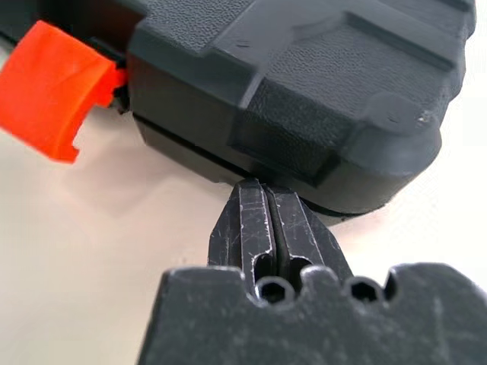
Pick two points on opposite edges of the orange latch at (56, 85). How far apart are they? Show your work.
Real span ≈ 3.5 cm
Opposite edges: (22, 140), (83, 44)
Span in pixels = sqrt((83 - 22)^2 + (140 - 44)^2) = 114 px
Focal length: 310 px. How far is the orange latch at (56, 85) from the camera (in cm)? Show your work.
Distance = focal length * real span / span in pixels = 310 * 3.5 / 114 = 9.5 cm
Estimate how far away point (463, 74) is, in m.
0.101
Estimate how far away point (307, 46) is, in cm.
8.8
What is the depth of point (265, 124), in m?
0.082
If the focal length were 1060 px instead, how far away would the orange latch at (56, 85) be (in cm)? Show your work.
Distance = focal length * real span / span in pixels = 1060 * 3.5 / 114 = 32.5 cm
